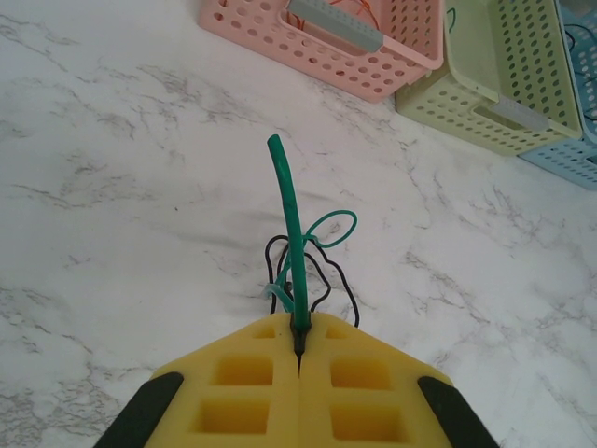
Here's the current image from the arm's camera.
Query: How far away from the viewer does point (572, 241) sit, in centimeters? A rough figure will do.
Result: 49
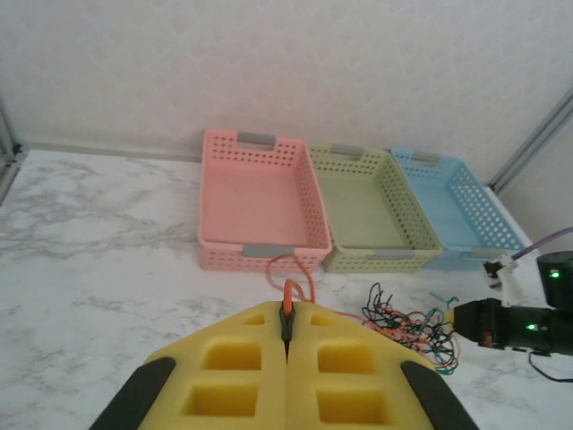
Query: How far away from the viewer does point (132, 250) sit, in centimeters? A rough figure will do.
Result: 56
